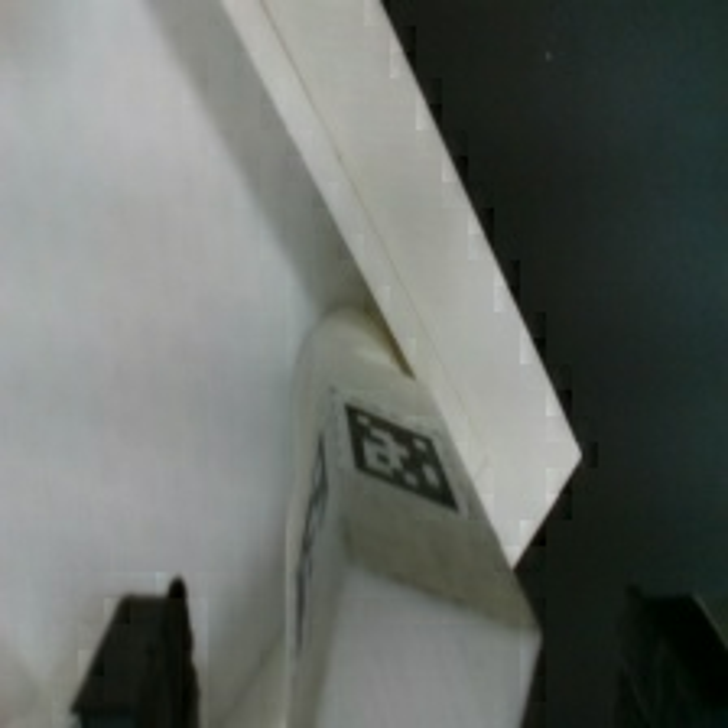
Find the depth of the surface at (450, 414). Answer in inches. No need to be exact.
5 inches
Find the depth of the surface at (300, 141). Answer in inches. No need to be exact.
5 inches
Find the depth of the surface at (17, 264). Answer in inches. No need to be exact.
5 inches
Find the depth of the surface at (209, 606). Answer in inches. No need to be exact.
6 inches
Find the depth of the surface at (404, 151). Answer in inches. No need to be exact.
5 inches
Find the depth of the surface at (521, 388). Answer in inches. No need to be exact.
6 inches
